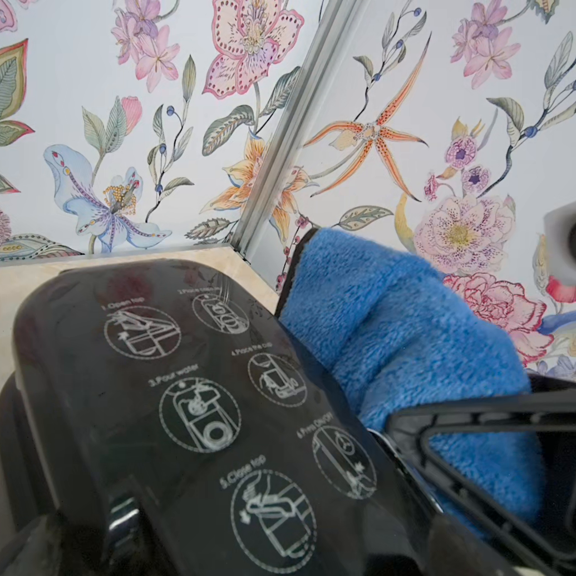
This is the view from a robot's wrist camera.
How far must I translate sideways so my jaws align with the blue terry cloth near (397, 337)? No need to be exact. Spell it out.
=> right: six centimetres
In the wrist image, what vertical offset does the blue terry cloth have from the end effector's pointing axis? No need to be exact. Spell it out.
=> up: two centimetres
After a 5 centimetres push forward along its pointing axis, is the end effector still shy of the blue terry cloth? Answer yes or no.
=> yes
